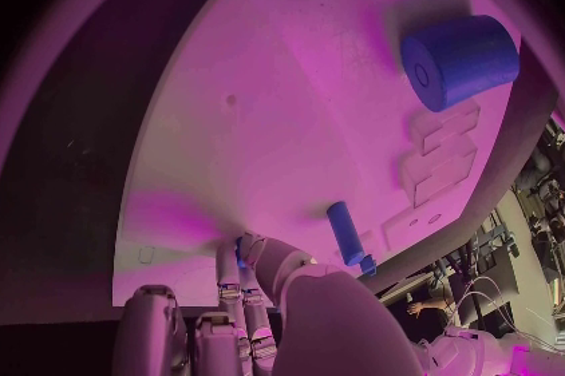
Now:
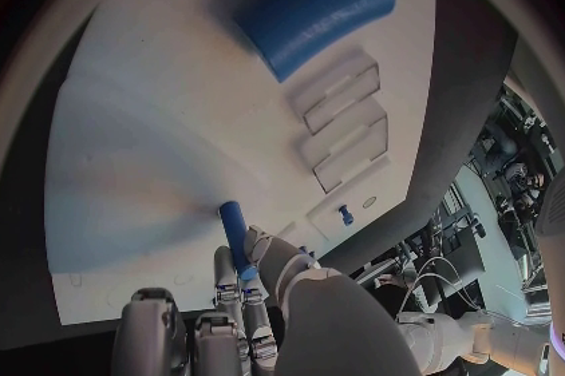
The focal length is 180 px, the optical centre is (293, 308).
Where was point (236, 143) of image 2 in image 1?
[359, 146]
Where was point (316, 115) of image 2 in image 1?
[431, 140]
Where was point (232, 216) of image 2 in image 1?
[340, 215]
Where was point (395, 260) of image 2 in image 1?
[430, 274]
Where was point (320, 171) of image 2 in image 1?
[418, 189]
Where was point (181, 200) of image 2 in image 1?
[292, 188]
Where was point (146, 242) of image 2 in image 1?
[239, 226]
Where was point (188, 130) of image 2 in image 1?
[327, 119]
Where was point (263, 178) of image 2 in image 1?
[366, 184]
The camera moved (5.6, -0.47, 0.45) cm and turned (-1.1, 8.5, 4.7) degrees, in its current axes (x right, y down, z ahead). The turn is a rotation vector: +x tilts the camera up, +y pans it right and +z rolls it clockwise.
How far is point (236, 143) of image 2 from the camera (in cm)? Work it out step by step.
Match in image 1: (359, 146)
Lens distortion: too large to triangulate
Depth ≈ 9.0 cm
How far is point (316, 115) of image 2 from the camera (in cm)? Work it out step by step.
Match in image 1: (431, 140)
Lens distortion: too large to triangulate
Depth ≈ 8.3 cm
